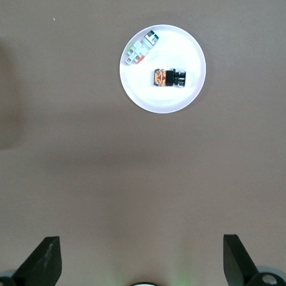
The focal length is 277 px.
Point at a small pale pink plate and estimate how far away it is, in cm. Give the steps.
Location: (144, 96)
Edge pixels: (162, 24), (162, 113)
Span in the image = 113 - 24 = 89 px
Physical span ≈ 18.6 cm
Distance from the camera = focal length * physical span / span in the image = 277 * 18.6 / 89 = 57.9 cm
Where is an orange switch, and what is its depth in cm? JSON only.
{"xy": [169, 77], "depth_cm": 58.2}
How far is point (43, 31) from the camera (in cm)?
59.7
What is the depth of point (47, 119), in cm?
64.5
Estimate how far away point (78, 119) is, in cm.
64.2
